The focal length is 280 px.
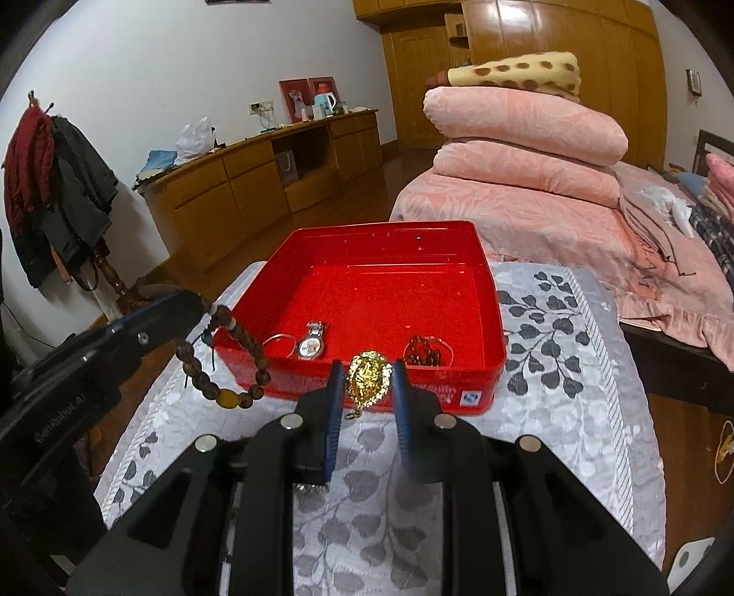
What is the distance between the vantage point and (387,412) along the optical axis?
0.228m

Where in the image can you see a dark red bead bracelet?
[425,353]

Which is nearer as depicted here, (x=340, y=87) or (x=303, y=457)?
(x=303, y=457)

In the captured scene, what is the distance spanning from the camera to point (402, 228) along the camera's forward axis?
358 millimetres

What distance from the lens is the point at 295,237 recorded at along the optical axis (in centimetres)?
37.8

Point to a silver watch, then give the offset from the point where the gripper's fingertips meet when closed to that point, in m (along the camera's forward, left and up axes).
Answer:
(312, 344), offset (0.159, 0.059, -0.009)

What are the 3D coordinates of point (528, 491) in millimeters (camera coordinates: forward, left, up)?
(48, -39, -46)

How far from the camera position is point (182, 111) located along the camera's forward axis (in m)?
1.248

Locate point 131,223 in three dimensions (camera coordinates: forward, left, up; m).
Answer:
(1.250, 1.484, 0.482)

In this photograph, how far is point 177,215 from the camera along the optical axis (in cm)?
117.3

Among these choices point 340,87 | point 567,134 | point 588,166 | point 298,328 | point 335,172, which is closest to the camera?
point 298,328

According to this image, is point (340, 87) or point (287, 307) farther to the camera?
point (340, 87)

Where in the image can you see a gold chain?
(369, 376)

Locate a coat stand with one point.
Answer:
(112, 277)

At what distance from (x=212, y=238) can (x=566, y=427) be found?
1.671m

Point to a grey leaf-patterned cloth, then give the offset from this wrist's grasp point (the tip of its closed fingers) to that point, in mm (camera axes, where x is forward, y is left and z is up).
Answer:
(551, 390), offset (79, -166, -45)

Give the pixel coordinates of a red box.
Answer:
[486, 271]

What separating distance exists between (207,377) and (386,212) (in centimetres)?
172.8

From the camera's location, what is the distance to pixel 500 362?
186mm

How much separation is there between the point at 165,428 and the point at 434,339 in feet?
1.025

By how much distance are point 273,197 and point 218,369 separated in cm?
163.2

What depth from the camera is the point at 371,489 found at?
17.6cm

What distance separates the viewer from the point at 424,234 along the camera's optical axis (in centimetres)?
35.5
